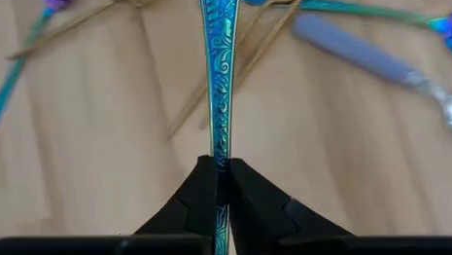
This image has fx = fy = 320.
I'd like to know the width of the lilac handle at pixel (313,29). Give it in cm. 1.6
Sanity check: how long is the lilac handle at pixel (313,29) really? Give it in cm. 8.5
Range to the lilac handle at pixel (313,29)? Give it in cm. 23.2
